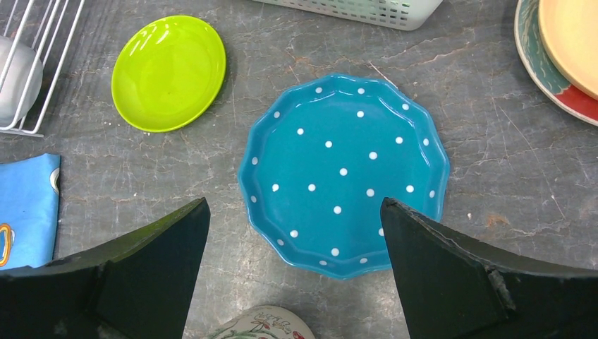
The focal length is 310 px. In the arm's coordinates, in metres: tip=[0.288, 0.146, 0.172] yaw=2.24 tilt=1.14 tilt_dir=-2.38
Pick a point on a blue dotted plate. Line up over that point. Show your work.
Blue dotted plate: pixel (343, 173)
Where the gripper would land: (326, 224)
Offset right in the image ≈ 0.018 m
Offset up in the image ≈ 0.050 m
Image right, in the arm's axes = (cos(yaw), sin(yaw)) = (cos(2.24), sin(2.24)) = (-0.620, 0.784)
Image up, in the arm's axes = (-sin(yaw), cos(yaw)) = (-0.784, -0.620)
Move = offset right * image right + offset up * image up = 0.018 * (-0.620, 0.784) + 0.050 * (-0.784, -0.620) = (-0.050, -0.017) m
Goal = tip + move = (0.288, 0.146) + (-0.050, -0.017) = (0.238, 0.129) m
Distance to move = sqrt((-0.050)^2 + (-0.017)^2) = 0.053 m
Already lined up (within 0.02 m)? 0.053 >= 0.02, so no
